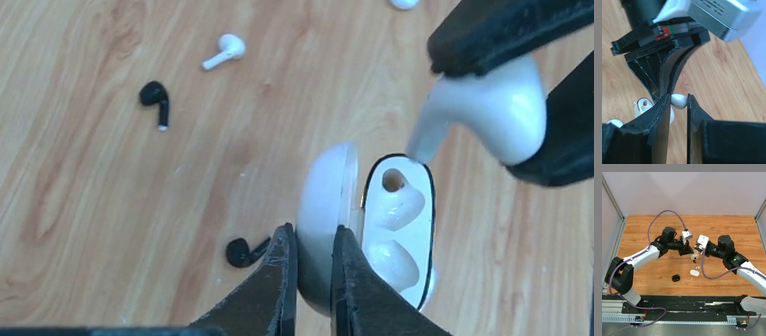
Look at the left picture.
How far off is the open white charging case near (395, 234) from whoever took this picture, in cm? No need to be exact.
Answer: 15 cm, roughly.
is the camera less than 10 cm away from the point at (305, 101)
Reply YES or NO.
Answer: NO
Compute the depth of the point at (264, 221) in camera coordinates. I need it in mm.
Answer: Roughly 312 mm.
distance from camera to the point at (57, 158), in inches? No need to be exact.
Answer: Approximately 12 in.
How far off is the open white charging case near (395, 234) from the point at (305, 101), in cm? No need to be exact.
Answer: My estimate is 21 cm.
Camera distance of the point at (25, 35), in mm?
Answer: Somewhere near 326 mm.
